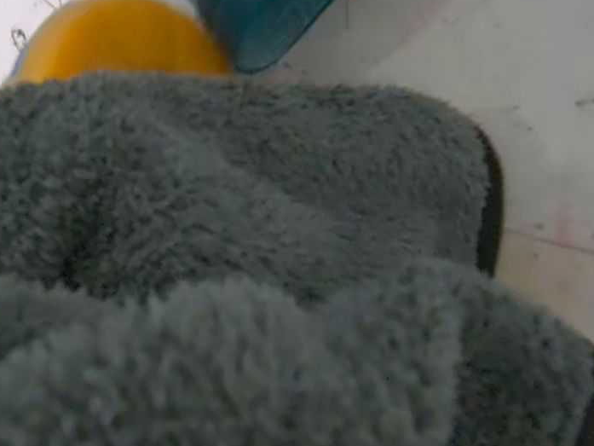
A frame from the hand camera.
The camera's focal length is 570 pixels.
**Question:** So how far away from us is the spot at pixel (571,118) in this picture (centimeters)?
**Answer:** 14.5 cm from the camera.

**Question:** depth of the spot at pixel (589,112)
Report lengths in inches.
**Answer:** About 5.7 in from the camera.

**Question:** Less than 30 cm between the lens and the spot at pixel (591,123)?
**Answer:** Yes

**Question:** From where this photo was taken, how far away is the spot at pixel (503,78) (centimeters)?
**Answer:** Its depth is about 14.9 cm.

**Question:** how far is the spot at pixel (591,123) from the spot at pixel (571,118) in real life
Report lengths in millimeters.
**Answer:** The distance is about 4 mm.

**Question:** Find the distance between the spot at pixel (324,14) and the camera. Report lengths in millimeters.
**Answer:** 161 mm.

